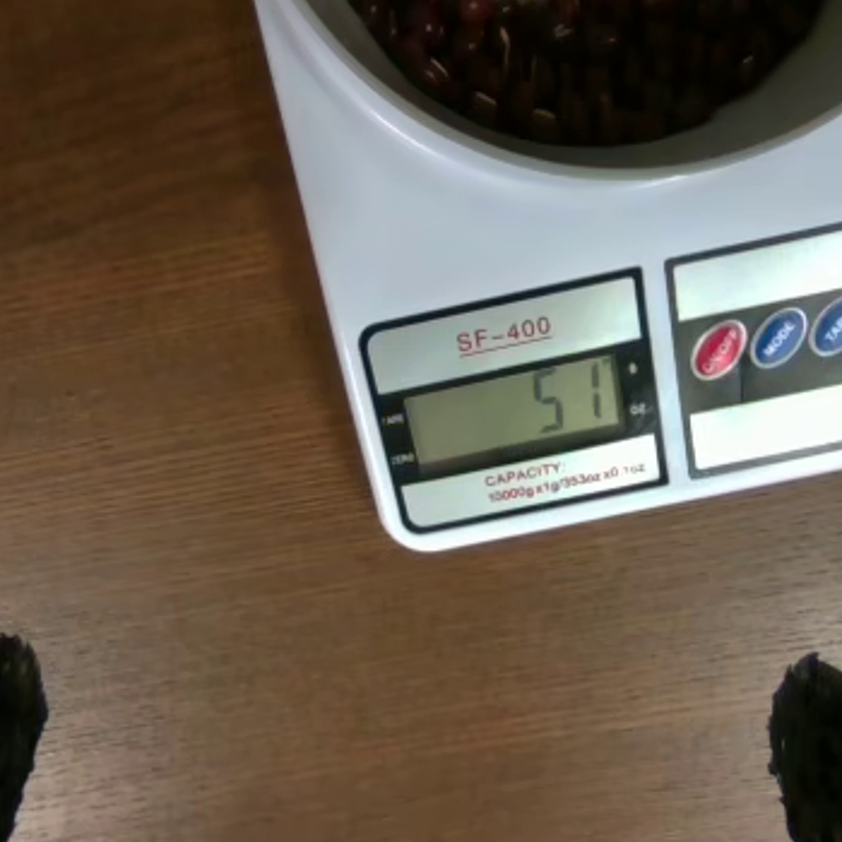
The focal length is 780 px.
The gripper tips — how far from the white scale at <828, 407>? 14.5 centimetres
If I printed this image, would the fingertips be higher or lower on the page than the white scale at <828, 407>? lower
